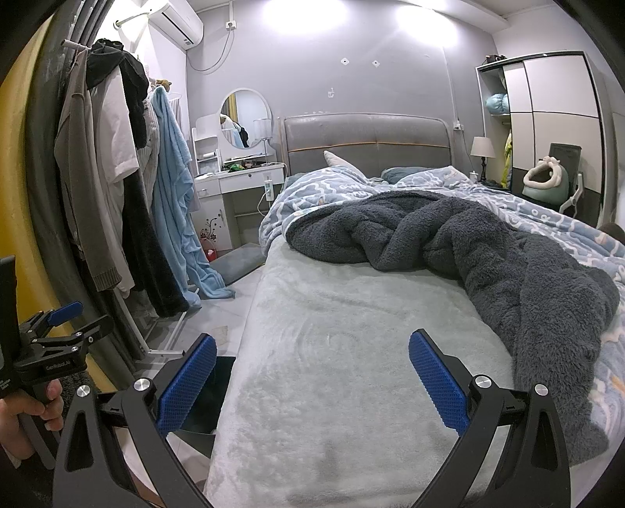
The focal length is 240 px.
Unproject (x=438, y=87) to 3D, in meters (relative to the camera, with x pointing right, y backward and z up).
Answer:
(1.238, -1.618, 1.706)

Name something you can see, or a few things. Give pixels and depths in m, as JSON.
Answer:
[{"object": "rumpled dark blanket", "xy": [488, 250], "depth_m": 0.339}, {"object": "bed", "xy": [343, 352], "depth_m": 0.316}]

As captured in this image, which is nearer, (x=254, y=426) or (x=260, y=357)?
(x=254, y=426)

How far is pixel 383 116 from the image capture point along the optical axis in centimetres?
169.2

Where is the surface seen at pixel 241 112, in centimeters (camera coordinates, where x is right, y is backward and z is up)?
(-59.0, -166.6, 126.1)

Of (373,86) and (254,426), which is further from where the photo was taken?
(373,86)

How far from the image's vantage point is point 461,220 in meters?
0.38

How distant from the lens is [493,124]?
67.40 inches

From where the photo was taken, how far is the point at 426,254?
47.4 cm

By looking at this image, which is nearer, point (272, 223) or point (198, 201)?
point (272, 223)

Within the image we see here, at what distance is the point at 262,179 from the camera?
163.4 cm

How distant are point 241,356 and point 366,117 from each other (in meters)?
1.98

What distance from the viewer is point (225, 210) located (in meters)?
1.71

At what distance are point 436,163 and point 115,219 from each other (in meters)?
2.20

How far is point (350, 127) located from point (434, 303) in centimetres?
172.6

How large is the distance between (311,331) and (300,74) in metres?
2.10

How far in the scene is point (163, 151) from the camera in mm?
876

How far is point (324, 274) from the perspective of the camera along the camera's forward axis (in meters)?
0.54
